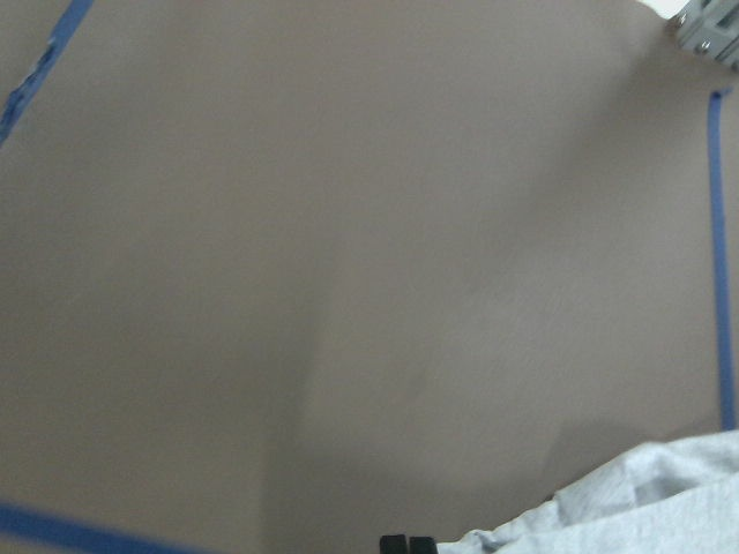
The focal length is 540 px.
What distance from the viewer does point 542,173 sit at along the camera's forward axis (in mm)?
321

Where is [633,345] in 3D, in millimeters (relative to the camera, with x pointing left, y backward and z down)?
(-143, -291, 36)

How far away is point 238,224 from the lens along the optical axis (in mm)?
264

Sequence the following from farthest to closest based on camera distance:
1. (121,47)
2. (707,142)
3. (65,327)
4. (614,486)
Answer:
(707,142), (121,47), (614,486), (65,327)

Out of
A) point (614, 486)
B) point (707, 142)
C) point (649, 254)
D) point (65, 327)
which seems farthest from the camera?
point (707, 142)

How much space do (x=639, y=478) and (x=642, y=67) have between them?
0.281 m

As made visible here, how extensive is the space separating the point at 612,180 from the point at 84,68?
1.004 ft

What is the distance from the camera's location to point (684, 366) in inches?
11.57

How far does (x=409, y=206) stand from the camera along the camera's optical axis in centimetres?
29.1

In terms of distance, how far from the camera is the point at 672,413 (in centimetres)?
28.1

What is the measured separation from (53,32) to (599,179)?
31.8cm

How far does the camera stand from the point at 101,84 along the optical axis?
0.899 feet

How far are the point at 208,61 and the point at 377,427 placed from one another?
21.5 cm

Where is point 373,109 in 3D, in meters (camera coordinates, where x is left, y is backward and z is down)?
(-0.002, -0.310, -0.099)

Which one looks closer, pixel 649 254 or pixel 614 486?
pixel 614 486

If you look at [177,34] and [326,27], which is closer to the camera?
[177,34]

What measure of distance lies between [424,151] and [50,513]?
245 mm

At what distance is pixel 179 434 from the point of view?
22.3 cm

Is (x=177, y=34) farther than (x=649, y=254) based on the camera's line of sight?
No

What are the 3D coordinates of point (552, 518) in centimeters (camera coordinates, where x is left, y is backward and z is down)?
(-8.2, -24.1, 10.7)

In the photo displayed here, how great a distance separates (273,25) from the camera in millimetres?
315

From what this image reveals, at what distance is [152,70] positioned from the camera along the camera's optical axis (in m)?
0.284

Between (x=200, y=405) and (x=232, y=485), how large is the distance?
36mm
